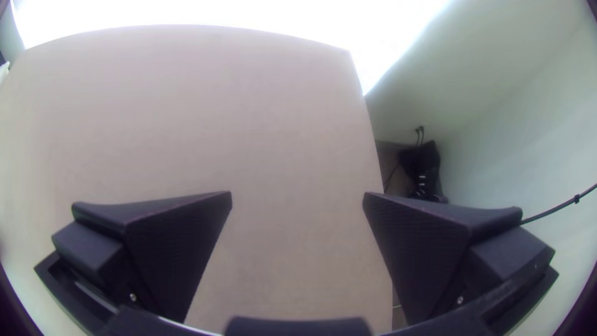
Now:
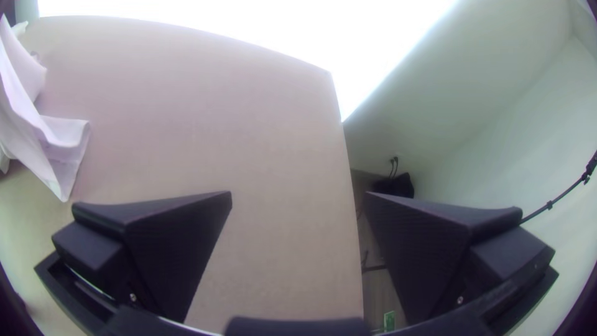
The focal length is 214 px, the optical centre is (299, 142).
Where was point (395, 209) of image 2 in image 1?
on the gripper
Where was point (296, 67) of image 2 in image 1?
[306, 53]
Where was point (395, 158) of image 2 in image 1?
[421, 128]
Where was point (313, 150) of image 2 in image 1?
[337, 163]
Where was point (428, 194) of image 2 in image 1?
[455, 164]
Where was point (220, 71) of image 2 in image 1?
[214, 78]
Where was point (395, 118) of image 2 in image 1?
[419, 89]
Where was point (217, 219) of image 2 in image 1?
on the gripper
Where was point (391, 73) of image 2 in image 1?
[413, 42]
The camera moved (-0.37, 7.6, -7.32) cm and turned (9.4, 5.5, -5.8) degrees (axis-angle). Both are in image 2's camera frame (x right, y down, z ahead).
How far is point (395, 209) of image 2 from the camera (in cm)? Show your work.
Same point in image 1: it moves with the camera, so can't triangulate
Depth by eye: about 7.5 cm
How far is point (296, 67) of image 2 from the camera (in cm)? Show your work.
Same point in image 1: (306, 53)
Lens distortion: too large to triangulate
Depth by eye: about 52.8 cm
